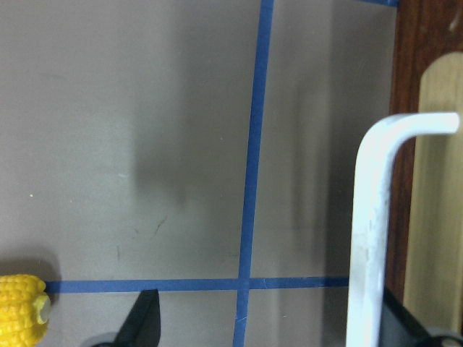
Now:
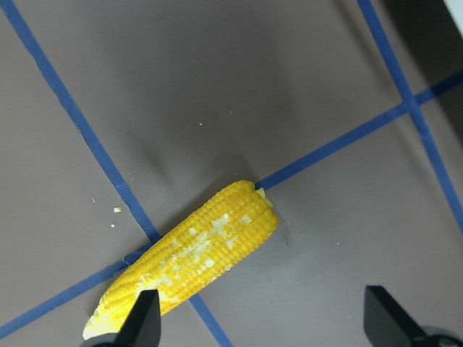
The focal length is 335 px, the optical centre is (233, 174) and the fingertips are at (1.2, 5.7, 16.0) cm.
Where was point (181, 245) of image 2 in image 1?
out of view
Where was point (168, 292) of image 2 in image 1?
out of view
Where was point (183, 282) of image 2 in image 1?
out of view
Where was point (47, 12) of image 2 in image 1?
out of view
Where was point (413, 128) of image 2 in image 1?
[234, 305]
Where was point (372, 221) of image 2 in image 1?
out of view
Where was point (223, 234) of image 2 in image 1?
out of view
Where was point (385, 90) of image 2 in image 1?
[229, 260]
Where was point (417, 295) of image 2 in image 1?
out of view
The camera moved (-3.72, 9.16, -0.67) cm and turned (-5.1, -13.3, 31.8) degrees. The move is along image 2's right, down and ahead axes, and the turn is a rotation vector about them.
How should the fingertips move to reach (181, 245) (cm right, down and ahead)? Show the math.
In image 1: out of view, so can't triangulate
Estimated depth ≈ 24.3 cm
Right of the camera = (x - centre x) * depth / focal length = (181 - 233) * 24.3 / 335 = -3.8 cm
Down from the camera = (y - centre y) * depth / focal length = (245 - 174) * 24.3 / 335 = 5.2 cm
From the fingertips = (right, down, depth) - fingertips = (-3.8, 5.2, 24.3) - (1.2, 5.7, 16.0) = (-5.0, -0.5, 8.3) cm
Between the fingers? no
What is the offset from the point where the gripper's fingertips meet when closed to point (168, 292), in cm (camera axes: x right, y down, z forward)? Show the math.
In image 1: out of view, so can't triangulate
Estimated depth ≈ 24.4 cm
Right of the camera = (x - centre x) * depth / focal length = (168 - 233) * 24.4 / 335 = -4.7 cm
Down from the camera = (y - centre y) * depth / focal length = (292 - 174) * 24.4 / 335 = 8.6 cm
From the fingertips = (right, down, depth) - fingertips = (-4.7, 8.6, 24.4) - (1.2, 5.7, 16.0) = (-5.9, 2.9, 8.4) cm
Between the fingers? no
